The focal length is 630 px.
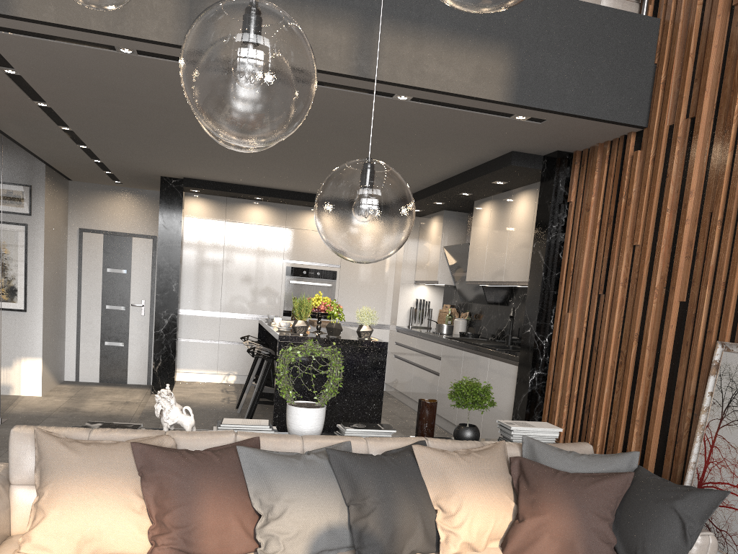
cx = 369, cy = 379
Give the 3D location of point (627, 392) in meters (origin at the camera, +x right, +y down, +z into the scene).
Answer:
(1.54, 0.08, 3.77)

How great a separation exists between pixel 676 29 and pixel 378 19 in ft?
5.51

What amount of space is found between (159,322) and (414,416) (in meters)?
3.19

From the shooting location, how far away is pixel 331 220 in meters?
1.41

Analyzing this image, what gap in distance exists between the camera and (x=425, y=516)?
9.47ft

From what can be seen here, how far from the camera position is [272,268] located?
7966 mm

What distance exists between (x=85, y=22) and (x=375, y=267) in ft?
18.1

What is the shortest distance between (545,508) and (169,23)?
2.93 meters

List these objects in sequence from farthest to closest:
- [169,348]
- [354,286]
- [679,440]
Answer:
[354,286], [169,348], [679,440]

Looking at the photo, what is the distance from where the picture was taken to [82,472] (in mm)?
2578

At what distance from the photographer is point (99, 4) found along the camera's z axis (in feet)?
4.23

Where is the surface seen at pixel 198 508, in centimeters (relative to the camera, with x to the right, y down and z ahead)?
(-70, 53, 259)

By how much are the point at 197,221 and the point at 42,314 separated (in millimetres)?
2090

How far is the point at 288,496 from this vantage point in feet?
8.91

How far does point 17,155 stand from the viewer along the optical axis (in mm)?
7001

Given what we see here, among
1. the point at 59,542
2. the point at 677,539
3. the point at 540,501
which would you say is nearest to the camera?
the point at 59,542

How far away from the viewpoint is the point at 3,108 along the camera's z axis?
466 centimetres

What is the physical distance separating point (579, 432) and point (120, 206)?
685cm

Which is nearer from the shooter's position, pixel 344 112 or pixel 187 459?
pixel 187 459

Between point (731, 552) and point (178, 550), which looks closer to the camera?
point (178, 550)

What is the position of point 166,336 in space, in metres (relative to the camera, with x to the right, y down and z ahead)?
(-2.39, -0.51, 7.47)

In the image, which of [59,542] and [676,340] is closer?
[59,542]

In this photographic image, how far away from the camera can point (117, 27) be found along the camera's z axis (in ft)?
9.82
